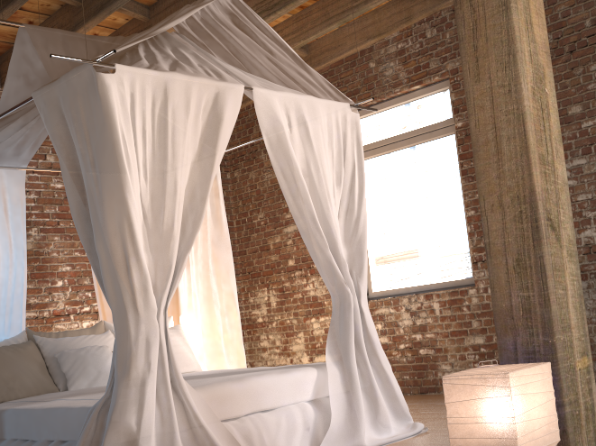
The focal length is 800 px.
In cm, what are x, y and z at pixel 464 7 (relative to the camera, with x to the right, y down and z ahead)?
(72, -94, 342)

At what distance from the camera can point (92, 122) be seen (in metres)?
3.93

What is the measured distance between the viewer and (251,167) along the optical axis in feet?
28.2

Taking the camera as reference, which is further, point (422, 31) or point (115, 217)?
point (422, 31)

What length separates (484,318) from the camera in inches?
252

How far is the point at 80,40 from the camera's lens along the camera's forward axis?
4889mm

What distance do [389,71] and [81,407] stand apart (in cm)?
428

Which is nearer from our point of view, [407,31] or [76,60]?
[76,60]

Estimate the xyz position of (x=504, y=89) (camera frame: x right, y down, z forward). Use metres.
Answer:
(0.86, -0.56, 3.27)

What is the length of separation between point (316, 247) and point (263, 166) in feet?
12.6

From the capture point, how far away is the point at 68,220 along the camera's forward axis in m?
7.52

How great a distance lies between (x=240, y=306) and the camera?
8659 millimetres

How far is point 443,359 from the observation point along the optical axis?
671cm

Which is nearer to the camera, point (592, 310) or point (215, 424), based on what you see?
point (215, 424)

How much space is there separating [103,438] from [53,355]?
6.57 ft

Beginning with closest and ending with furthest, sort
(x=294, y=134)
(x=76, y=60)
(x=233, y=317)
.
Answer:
(x=76, y=60) → (x=294, y=134) → (x=233, y=317)

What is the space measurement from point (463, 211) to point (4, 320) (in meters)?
3.62

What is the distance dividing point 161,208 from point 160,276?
334mm

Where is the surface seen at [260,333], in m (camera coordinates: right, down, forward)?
(-0.39, 1.17, 8.47)

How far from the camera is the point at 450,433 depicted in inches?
119

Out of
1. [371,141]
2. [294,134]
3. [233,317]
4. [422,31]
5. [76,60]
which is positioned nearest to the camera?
[76,60]

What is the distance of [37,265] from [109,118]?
3.78 metres

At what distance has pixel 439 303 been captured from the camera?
265 inches
